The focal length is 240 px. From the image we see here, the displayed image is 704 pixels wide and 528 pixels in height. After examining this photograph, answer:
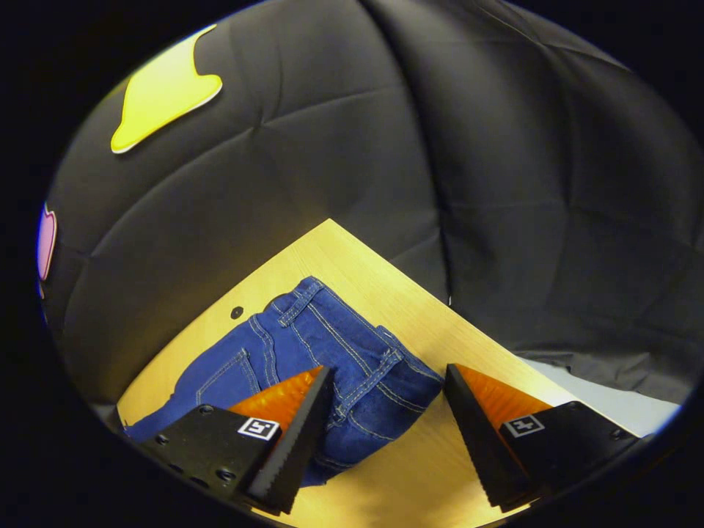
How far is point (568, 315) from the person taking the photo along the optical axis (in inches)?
14.93

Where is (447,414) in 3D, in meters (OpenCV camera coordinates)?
(0.070, 0.133, 0.136)

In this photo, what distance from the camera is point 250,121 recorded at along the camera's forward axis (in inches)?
10.71

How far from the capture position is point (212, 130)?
247 millimetres

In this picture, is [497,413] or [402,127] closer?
[497,413]

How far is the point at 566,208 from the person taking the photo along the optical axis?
28.4 centimetres

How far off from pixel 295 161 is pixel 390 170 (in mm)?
205

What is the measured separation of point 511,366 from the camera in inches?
6.09

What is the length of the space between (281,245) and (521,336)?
688 mm

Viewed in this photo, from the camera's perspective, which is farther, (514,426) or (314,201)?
(314,201)

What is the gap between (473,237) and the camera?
0.475 m

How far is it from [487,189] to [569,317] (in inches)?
16.48

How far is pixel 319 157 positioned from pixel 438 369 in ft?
1.288

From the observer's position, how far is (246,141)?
0.288 m

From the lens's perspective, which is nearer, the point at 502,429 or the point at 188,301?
the point at 502,429

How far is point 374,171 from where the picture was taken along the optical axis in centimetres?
43.8

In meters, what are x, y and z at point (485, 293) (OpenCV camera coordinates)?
(0.344, 0.087, 0.535)
